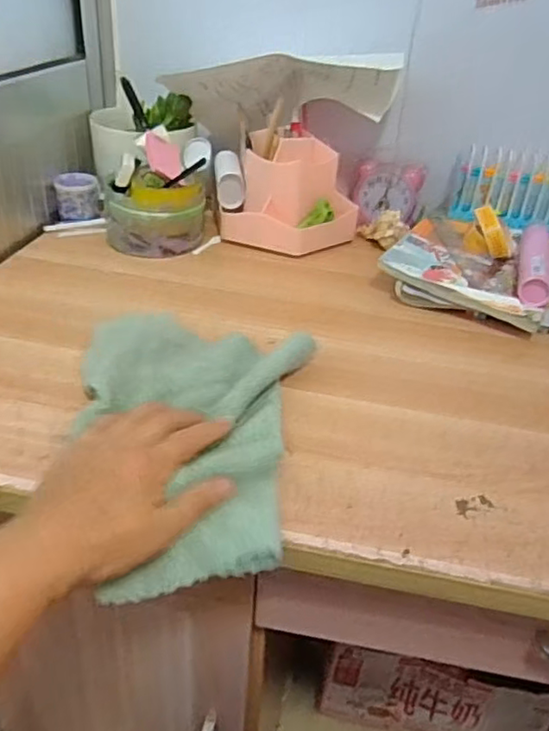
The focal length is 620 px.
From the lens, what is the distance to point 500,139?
2.519 feet

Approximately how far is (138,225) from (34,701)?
1.671ft

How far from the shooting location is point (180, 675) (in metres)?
0.601

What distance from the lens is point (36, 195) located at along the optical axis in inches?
29.83

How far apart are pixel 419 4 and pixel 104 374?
1.997ft

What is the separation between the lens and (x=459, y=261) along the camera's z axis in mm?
700

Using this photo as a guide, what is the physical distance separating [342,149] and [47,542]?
64.5 centimetres

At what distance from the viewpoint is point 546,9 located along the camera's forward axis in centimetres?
69.1

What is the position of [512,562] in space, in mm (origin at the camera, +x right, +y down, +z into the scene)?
(156, 128, 402)

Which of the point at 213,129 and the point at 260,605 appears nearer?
the point at 260,605

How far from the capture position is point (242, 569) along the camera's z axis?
39.4 cm

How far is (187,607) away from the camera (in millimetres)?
538

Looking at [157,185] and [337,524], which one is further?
[157,185]

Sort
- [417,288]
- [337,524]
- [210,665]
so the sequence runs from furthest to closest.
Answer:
[417,288]
[210,665]
[337,524]

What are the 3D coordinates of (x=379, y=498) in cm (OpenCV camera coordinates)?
(7.6, 9.4, 44.2)

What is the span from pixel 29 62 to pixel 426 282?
20.33 inches

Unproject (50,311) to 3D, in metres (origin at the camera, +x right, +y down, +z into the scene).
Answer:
(-0.218, -0.055, 0.621)

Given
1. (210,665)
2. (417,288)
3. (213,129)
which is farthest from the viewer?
(213,129)

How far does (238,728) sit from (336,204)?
579mm

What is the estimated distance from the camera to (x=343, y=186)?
836 mm

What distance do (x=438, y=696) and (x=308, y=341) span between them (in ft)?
2.231

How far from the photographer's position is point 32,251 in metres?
0.720

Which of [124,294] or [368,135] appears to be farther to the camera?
[368,135]
